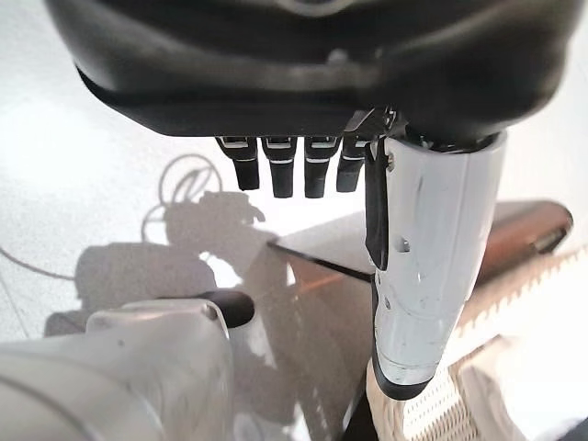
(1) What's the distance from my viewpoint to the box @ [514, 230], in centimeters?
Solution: About 33.6 centimeters from the camera.
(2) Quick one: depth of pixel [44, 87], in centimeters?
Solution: 55.6 centimeters, roughly.
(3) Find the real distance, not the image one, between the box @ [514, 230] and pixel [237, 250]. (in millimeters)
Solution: Somewhere around 469 millimeters.
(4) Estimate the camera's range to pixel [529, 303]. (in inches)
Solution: 9.5 inches, roughly.
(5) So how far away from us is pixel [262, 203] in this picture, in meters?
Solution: It's roughly 0.641 meters from the lens.
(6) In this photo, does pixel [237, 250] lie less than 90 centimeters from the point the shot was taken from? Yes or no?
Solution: yes
